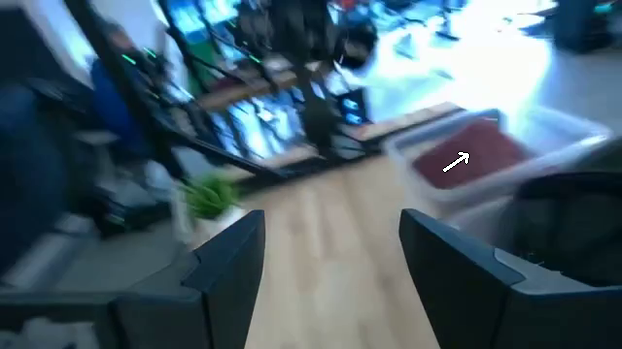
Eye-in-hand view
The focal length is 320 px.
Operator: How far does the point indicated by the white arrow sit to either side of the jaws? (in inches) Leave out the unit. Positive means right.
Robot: 7.9
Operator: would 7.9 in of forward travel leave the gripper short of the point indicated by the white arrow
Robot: Yes
